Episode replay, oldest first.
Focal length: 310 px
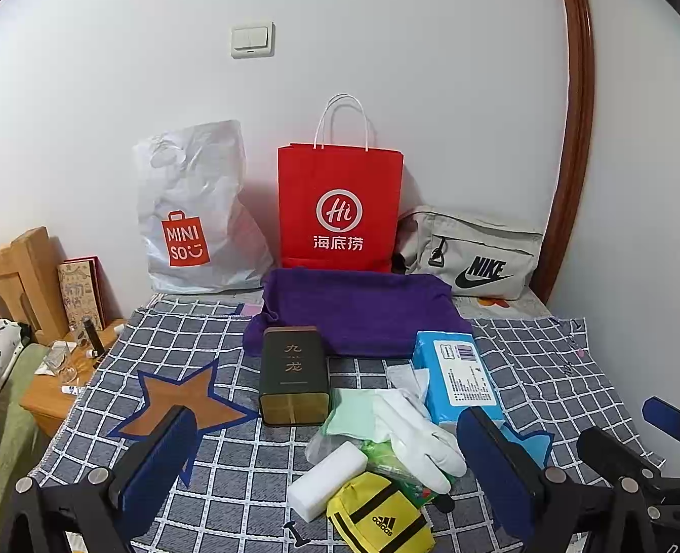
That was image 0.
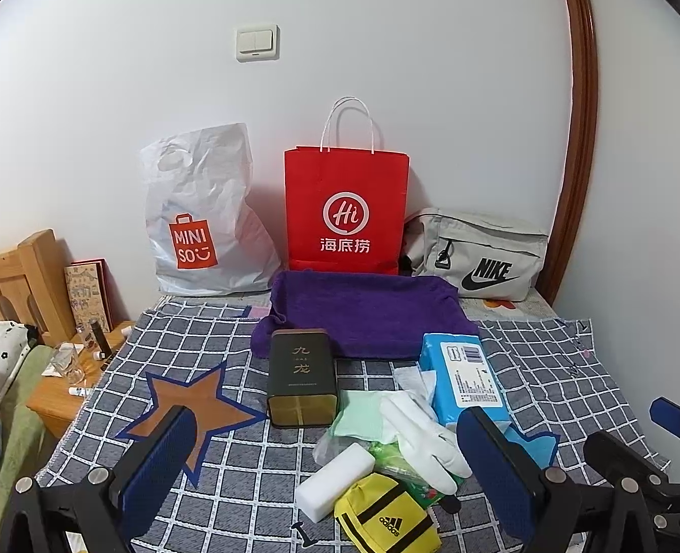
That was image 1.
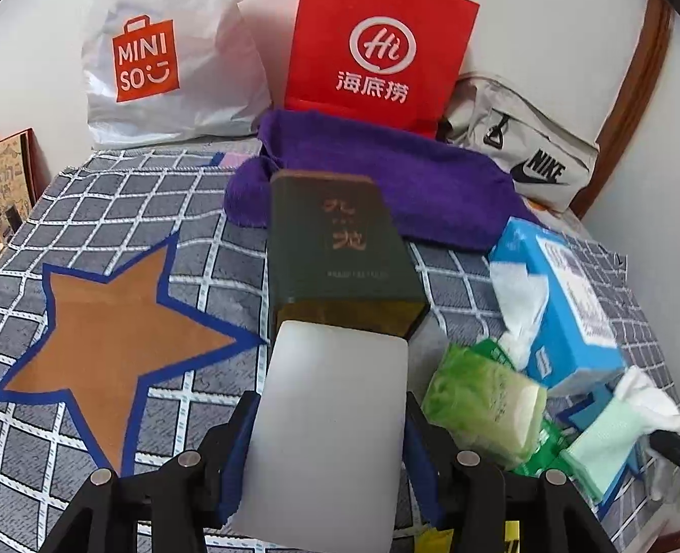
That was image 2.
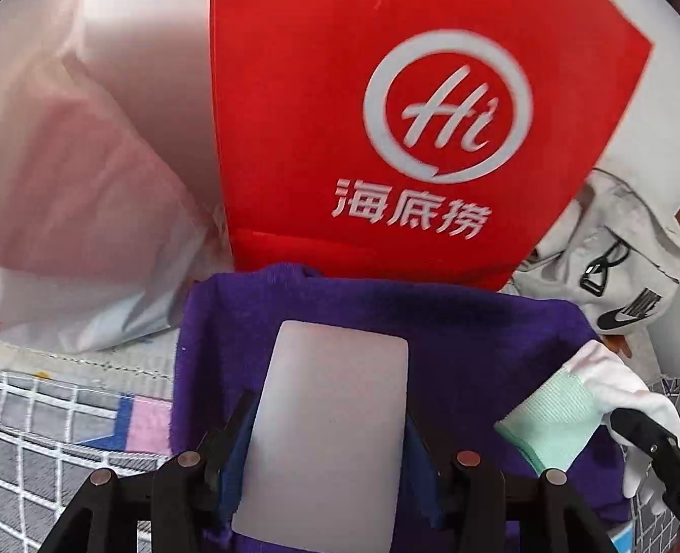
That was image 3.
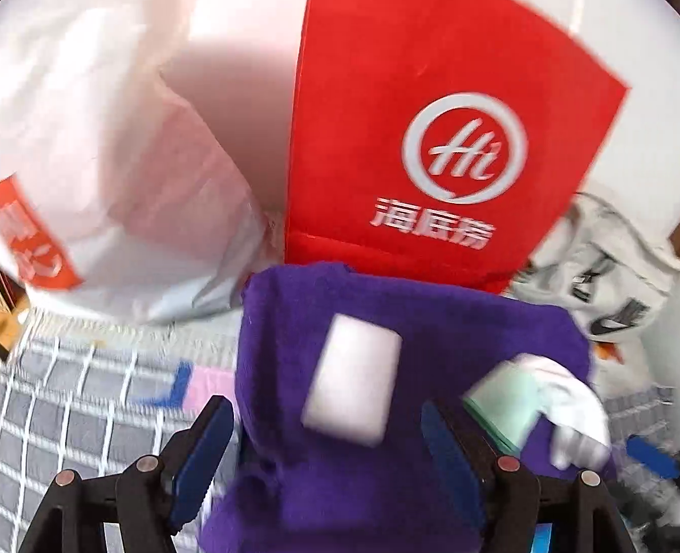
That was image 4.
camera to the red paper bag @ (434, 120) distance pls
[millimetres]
170
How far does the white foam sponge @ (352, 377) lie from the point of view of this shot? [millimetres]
192
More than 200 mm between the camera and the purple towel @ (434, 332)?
Yes.
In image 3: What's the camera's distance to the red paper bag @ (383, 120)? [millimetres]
133
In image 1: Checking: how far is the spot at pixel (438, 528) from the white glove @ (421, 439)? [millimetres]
103
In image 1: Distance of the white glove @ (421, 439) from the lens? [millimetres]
269
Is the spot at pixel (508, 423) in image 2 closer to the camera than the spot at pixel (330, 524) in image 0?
Yes.
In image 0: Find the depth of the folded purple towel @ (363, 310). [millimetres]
564
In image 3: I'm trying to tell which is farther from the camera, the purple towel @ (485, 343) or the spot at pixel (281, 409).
purple towel @ (485, 343)
